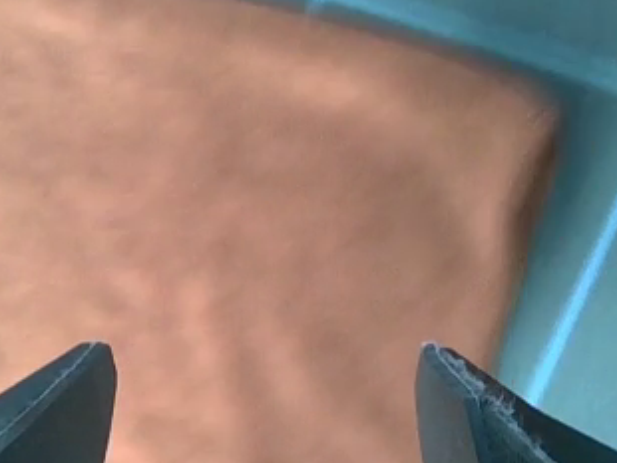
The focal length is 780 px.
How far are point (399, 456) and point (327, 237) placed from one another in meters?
0.079

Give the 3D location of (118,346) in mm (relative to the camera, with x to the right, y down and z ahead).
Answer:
(-73, 44, 293)

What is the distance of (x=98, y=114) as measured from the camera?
27.8 centimetres

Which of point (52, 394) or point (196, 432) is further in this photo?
point (196, 432)

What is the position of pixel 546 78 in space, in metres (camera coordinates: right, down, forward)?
(0.066, -0.043, 0.223)

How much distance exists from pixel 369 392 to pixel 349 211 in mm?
62

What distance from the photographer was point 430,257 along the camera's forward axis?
245mm

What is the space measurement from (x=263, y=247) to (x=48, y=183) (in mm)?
89

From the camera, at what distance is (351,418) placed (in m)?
0.267

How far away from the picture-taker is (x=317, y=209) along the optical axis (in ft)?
0.838

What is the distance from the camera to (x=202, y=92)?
0.857 ft

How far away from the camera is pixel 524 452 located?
0.094 meters

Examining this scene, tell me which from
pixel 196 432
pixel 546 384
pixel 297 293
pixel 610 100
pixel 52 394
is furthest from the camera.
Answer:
pixel 196 432

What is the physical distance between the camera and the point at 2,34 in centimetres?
28.9

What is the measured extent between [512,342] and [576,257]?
0.033 m

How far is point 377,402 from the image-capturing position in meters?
0.262

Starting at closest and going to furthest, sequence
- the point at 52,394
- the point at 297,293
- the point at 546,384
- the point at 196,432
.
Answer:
the point at 52,394 → the point at 546,384 → the point at 297,293 → the point at 196,432

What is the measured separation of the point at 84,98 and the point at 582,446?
0.228 meters

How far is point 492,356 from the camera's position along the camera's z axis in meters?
0.244

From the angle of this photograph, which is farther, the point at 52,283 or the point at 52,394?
the point at 52,283

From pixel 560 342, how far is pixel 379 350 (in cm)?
5.7

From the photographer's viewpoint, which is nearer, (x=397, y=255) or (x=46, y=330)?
(x=397, y=255)

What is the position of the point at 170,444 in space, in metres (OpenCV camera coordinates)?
(-0.054, 0.083, 0.297)
